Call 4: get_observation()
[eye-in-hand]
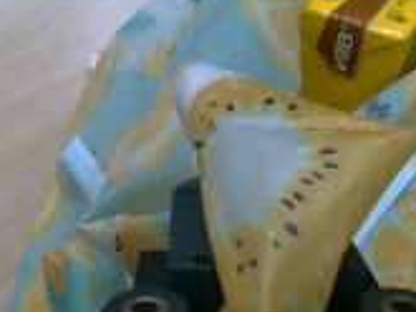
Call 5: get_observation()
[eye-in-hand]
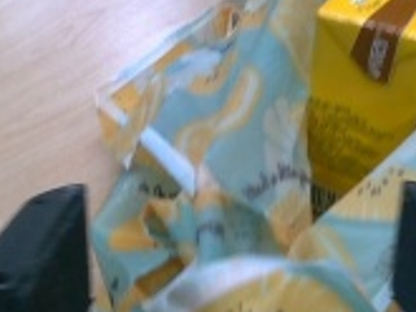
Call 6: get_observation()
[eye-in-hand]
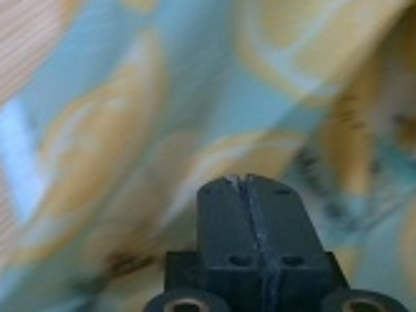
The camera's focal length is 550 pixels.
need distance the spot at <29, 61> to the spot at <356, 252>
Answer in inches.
4.8 inches
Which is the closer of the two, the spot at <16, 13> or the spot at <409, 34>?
the spot at <409, 34>
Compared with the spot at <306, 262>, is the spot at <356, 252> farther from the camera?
yep
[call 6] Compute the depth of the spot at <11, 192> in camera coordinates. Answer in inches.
6.4 inches
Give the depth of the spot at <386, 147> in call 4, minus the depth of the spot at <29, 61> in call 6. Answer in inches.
-4.0 inches
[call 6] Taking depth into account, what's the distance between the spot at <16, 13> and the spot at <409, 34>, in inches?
5.2 inches
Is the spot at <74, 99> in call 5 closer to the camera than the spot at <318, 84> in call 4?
nope
